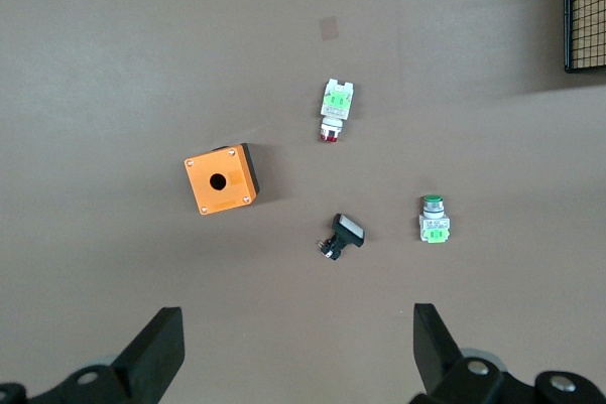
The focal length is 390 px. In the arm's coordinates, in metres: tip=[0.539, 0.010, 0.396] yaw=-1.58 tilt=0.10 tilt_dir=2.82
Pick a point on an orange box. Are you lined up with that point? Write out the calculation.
Orange box: pixel (223, 179)
Going straight down, the gripper lands at: (327, 159)
Error right in the image ≈ -0.136 m
Error up in the image ≈ -0.016 m
Image right, in the arm's axes = (cos(yaw), sin(yaw)) = (cos(-1.58), sin(-1.58)) = (-0.009, -1.000)
Image up, in the arm's axes = (-sin(yaw), cos(yaw)) = (1.000, -0.009)
Move = error right * image right + error up * image up = -0.136 * (-0.009, -1.000) + (-0.016) * (1.000, -0.009) = (-0.015, 0.136) m
Goal = tip + move = (0.539, 0.010) + (-0.015, 0.136) = (0.524, 0.146) m
Distance to move = sqrt((-0.015)^2 + 0.136^2) = 0.137 m
Lined up (within 0.02 m)? 0.137 >= 0.02, so no
